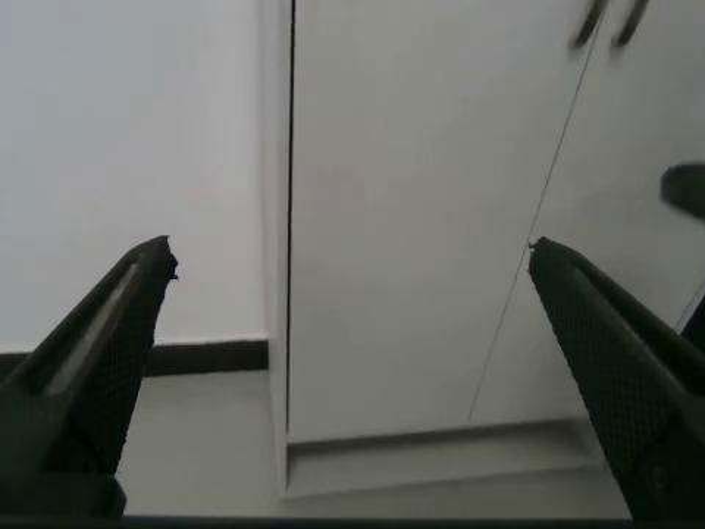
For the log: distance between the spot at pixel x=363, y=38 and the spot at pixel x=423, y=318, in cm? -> 22.9 centimeters
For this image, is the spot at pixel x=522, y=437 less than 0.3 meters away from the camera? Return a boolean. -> False
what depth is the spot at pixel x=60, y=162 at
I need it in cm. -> 47.1 centimeters
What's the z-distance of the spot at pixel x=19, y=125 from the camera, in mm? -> 445 millimeters
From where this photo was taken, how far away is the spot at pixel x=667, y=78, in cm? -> 33.7 centimeters
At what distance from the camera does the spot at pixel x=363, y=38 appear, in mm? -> 274 millimeters
